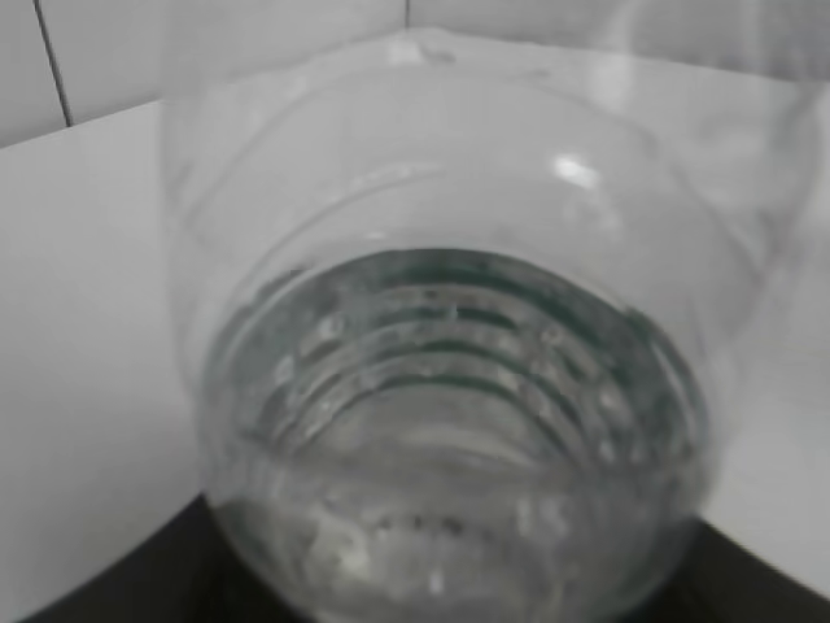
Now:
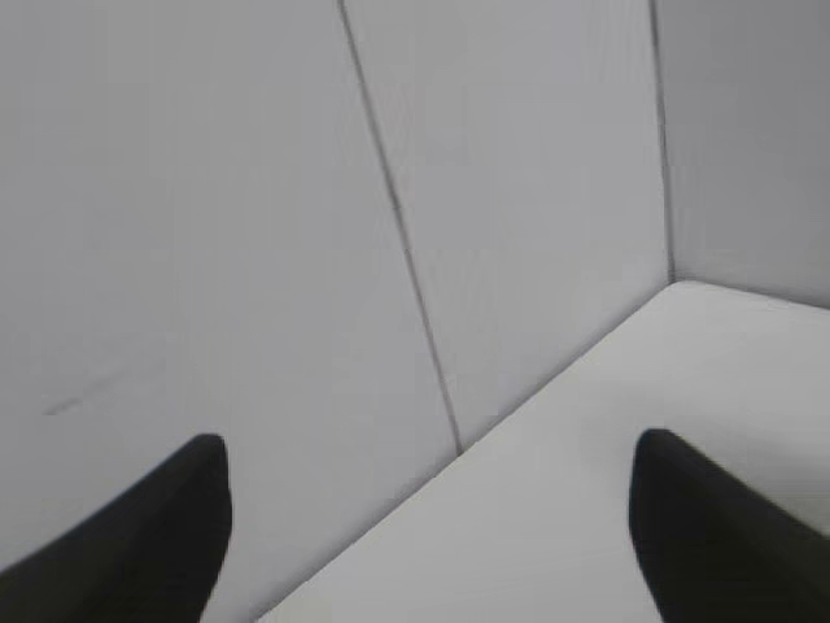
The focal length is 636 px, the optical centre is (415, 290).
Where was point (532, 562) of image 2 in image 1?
[136, 212]
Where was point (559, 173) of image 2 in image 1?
out of view
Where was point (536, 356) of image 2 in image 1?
[198, 20]
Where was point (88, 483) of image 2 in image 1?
out of view
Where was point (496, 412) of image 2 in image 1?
[126, 84]
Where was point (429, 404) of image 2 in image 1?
out of view
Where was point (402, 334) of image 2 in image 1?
out of view
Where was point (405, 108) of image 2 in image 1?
out of view
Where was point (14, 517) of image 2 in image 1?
out of view
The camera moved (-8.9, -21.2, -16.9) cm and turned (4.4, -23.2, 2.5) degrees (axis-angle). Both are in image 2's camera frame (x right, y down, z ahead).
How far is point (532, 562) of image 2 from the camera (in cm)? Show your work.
Match in image 1: (136, 212)
Lens distortion: small
With the camera's turn undone = (136, 212) rotated by (-4.4, 23.2, -2.5) degrees = (409, 272)
Parallax in y = 272 - 562 = -290 px
Pixels from centre = 272 - 290 = -18 px
Depth = (focal length * move down - pixels from centre * move ahead) / parallax = (636 * (-21.2) - (-18) * (-16.9)) / (-290) = (-13483.2 - 304.2) / (-290) = -13787.4 / (-290) = 47.5 cm
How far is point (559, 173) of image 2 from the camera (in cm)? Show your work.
Match in image 1: out of view, so can't triangulate
Depth ≈ 60.0 cm
